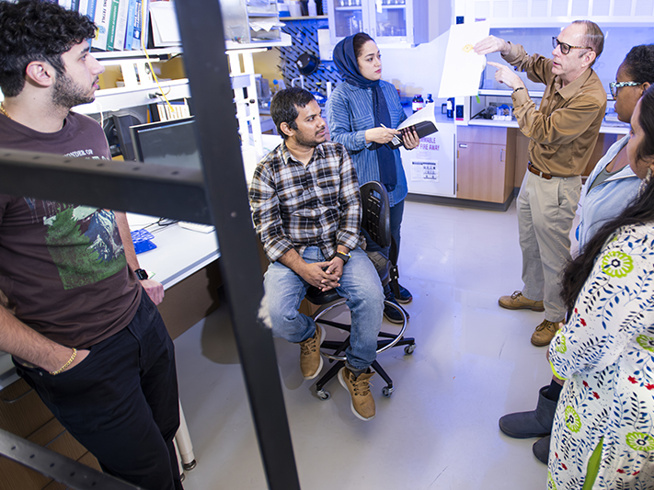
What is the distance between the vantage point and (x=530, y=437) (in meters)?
1.93

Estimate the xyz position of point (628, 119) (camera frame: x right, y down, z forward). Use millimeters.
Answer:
(1158, -484, 1795)

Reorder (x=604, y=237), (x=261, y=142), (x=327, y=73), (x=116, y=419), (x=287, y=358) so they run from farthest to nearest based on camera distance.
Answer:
(x=327, y=73) → (x=261, y=142) → (x=287, y=358) → (x=116, y=419) → (x=604, y=237)

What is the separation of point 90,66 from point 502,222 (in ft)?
11.2

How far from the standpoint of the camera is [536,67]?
8.23ft

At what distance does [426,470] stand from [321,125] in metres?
1.48

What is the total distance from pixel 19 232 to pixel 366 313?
129 centimetres

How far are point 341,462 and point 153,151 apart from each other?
5.29 ft

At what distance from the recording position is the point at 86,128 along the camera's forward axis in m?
1.30

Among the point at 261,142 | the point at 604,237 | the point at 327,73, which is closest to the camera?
the point at 604,237

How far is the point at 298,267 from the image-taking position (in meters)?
2.06

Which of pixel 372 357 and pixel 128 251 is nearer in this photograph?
pixel 128 251

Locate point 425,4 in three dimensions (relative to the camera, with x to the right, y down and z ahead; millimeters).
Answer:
(783, -1913, 3778)

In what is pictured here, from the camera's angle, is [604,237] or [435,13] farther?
[435,13]

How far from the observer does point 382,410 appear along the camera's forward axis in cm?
216

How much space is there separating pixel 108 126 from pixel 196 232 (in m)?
0.80

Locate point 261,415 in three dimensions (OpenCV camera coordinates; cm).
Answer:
(-6, 17, 47)

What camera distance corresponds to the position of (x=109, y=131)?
258cm

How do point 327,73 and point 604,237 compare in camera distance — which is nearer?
point 604,237

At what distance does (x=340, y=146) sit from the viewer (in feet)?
7.32

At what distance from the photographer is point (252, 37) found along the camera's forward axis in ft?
8.46

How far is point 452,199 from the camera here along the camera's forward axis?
4.36 meters

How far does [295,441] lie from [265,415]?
172cm
